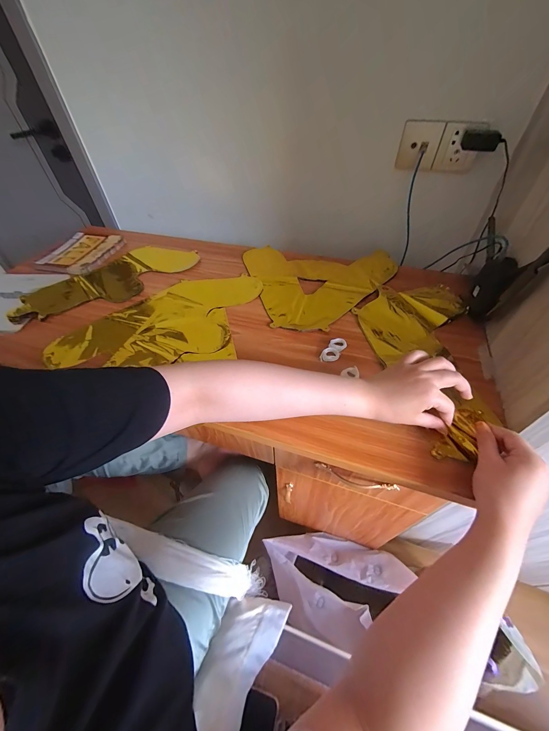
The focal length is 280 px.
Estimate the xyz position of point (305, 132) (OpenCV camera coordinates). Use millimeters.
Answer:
(68, -505, 596)

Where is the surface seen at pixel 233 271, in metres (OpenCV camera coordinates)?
(-0.107, -0.248, 0.727)

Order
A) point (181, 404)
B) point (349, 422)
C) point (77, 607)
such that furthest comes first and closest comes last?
point (349, 422), point (181, 404), point (77, 607)

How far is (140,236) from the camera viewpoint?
0.892 metres

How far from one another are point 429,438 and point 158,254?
0.824 m

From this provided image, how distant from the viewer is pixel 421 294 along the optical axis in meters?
0.618

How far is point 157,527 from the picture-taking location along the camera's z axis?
53.0 cm

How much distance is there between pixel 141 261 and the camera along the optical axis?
0.786m

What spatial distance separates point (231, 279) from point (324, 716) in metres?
0.722

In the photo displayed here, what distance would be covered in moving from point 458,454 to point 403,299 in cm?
35.5

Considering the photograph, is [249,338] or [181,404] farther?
[249,338]

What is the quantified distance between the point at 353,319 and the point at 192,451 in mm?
479

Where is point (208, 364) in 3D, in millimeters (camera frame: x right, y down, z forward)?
(-85, -2, 356)

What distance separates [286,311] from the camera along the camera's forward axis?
0.597 metres

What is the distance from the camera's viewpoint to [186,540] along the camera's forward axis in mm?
483

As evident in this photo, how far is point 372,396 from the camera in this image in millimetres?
370

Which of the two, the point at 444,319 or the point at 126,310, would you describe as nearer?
the point at 444,319

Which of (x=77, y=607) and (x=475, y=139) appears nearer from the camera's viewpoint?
(x=77, y=607)

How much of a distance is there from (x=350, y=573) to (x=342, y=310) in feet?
2.191

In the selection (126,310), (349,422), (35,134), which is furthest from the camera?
(35,134)

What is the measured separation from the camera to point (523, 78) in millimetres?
667

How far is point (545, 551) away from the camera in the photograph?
62.8 centimetres

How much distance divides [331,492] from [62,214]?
1.620m
